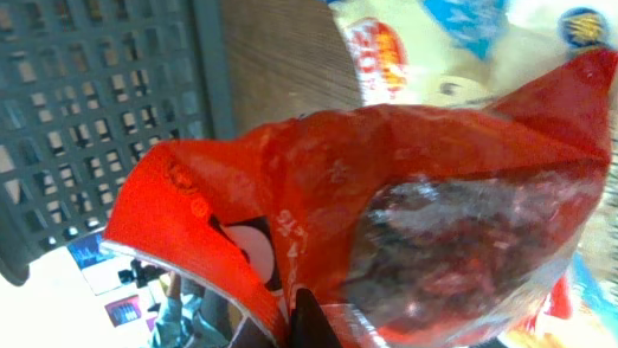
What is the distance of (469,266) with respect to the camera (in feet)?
0.343

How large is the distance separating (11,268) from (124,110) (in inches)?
7.67

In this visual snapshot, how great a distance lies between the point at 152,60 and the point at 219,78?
0.086 metres

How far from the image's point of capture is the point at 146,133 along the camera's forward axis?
0.395 m

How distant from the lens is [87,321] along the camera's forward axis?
258.6 centimetres

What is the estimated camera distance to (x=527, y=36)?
0.383 ft

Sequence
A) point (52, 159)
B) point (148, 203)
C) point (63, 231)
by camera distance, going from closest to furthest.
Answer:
point (148, 203)
point (52, 159)
point (63, 231)

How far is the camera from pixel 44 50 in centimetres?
30.5

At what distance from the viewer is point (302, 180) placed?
0.319 ft

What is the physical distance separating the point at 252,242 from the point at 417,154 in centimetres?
5.0

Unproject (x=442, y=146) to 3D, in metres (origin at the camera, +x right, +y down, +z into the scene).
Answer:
(0.035, -0.007, 0.104)

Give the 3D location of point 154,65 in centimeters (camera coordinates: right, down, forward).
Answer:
(-15.4, -10.8, 37.1)

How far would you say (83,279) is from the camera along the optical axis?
8.147ft

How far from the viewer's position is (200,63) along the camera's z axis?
411 mm

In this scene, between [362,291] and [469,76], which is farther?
[469,76]

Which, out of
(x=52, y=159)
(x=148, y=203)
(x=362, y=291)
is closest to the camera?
(x=148, y=203)

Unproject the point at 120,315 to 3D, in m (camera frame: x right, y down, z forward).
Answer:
(-1.296, 0.971, 2.558)

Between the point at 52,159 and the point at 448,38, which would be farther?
the point at 52,159

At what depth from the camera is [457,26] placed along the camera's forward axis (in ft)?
0.428

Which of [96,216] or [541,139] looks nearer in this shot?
[541,139]

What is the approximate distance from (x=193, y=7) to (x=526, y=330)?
0.379 meters

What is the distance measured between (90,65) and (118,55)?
27 mm

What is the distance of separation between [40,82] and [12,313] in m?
2.871
